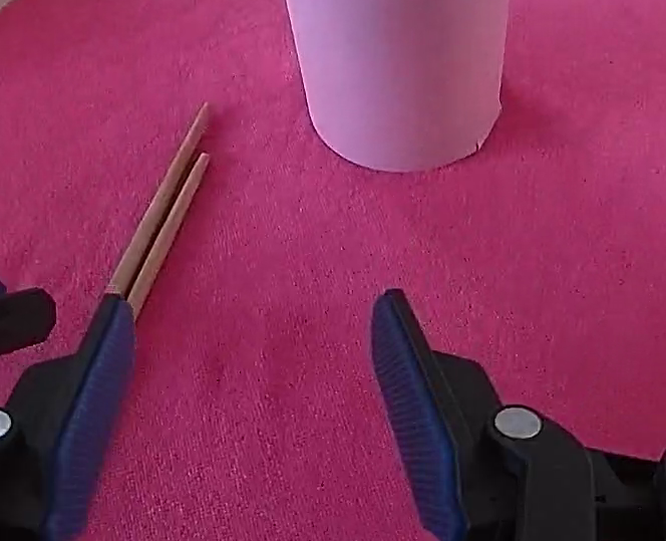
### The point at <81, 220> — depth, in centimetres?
24.0 cm.

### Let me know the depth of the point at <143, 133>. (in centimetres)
Roughly 26.1 cm from the viewpoint.

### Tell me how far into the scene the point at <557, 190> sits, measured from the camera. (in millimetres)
It's 226 mm away.

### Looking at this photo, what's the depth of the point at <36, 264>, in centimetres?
23.2 cm.

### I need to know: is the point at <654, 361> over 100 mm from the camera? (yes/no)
yes

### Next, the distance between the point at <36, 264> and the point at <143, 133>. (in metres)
My estimate is 0.076 m.

